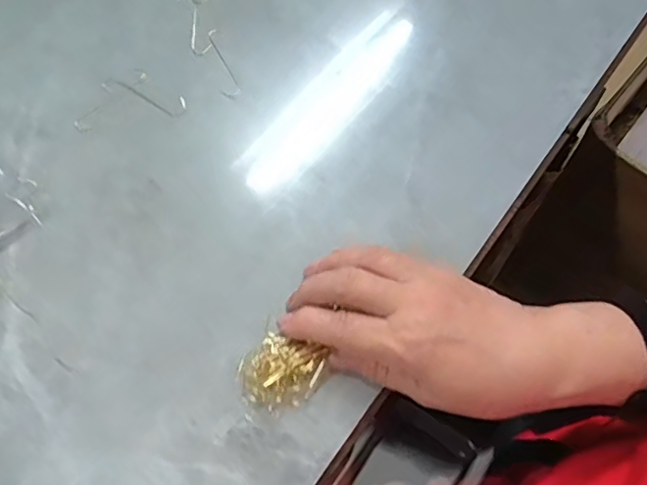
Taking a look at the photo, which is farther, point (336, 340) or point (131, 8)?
point (131, 8)

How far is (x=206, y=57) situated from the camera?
0.421 metres

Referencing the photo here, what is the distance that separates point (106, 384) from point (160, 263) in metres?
0.076

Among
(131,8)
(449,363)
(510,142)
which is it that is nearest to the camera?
(449,363)

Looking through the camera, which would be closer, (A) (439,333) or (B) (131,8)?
(A) (439,333)

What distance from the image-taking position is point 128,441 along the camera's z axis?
1.023ft

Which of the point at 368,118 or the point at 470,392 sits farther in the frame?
the point at 368,118

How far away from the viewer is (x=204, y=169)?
14.99 inches

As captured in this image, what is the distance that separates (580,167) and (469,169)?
8.88 inches

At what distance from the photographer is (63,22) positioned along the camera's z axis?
17.21 inches

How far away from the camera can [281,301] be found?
0.338m

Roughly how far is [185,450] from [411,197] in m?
0.204

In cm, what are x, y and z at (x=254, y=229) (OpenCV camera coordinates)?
(-4.3, -0.8, 36.1)

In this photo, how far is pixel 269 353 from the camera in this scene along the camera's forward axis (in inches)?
12.26

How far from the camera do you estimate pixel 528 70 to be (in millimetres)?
414

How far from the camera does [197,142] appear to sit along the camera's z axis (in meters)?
0.390

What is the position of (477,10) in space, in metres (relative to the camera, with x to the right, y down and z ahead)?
(0.122, -0.183, 0.431)

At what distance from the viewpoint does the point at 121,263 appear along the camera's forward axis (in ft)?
1.162

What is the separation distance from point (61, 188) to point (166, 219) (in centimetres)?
7.3

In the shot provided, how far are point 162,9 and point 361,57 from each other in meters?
0.159

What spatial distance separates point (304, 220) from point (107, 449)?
17.1 centimetres

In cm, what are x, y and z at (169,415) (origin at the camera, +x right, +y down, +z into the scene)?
(-8.4, 9.6, 31.6)

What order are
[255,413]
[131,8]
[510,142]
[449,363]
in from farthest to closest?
[131,8]
[510,142]
[255,413]
[449,363]
